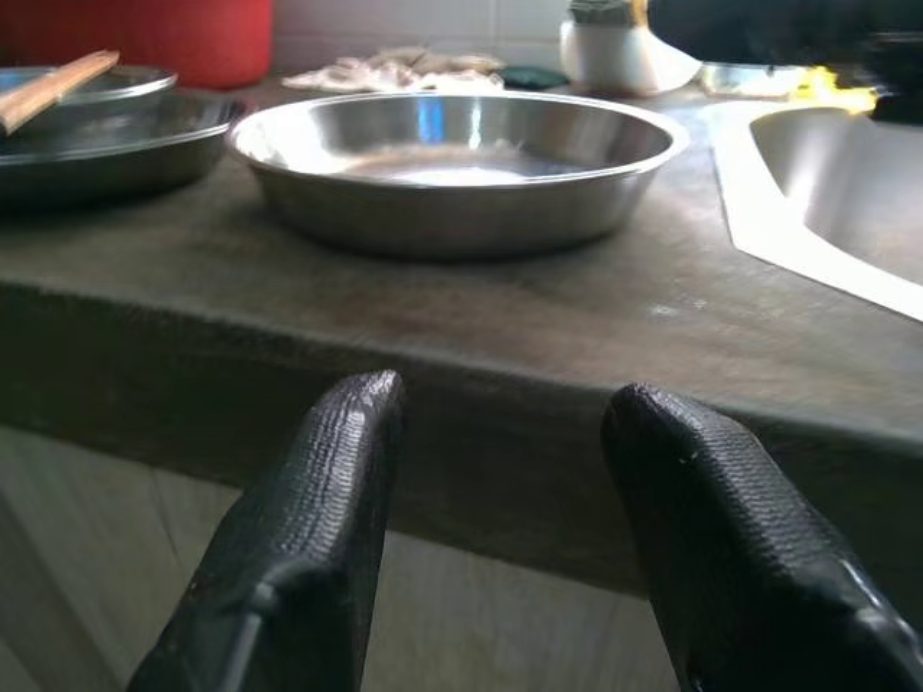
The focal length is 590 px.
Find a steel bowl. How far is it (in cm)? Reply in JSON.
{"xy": [390, 195], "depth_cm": 18.1}
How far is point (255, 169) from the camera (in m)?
0.200
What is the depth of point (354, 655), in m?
0.066
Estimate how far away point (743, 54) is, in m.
0.204
